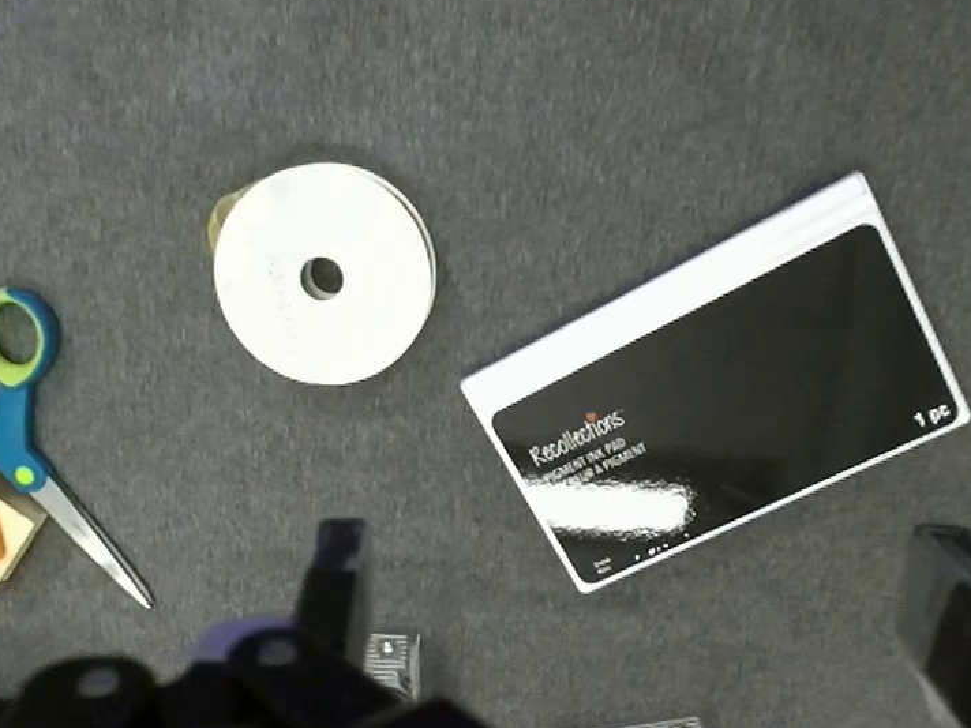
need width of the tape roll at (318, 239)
4.0 in.
